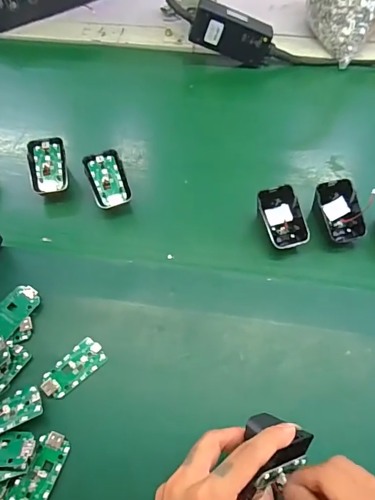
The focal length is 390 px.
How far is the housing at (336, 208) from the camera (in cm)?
43.7
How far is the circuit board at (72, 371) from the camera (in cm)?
37.2
